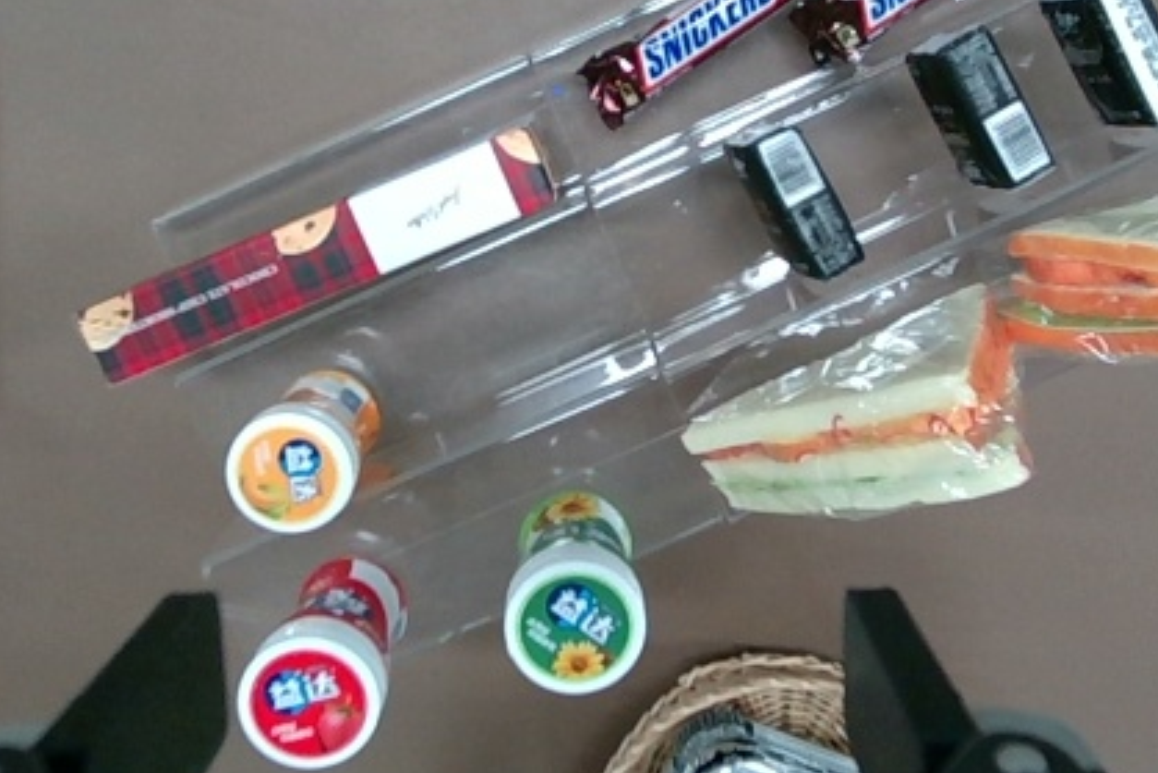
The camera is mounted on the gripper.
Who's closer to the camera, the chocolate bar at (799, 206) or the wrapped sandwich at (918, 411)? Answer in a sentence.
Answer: The wrapped sandwich is the nearer one.
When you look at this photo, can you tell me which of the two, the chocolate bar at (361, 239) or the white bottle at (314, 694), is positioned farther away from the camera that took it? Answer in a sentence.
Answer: My answer is the chocolate bar.
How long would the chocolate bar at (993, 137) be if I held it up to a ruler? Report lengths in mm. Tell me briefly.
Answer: 76 mm.
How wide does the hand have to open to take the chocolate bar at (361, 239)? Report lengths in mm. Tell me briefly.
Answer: Looks like 41 mm.
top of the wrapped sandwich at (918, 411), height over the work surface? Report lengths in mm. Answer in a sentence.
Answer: It reaches 252 mm.
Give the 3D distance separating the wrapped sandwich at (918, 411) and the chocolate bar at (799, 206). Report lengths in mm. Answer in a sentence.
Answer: That's roughly 123 mm.
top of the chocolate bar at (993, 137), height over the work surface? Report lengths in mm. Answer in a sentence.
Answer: Its top is 141 mm up.
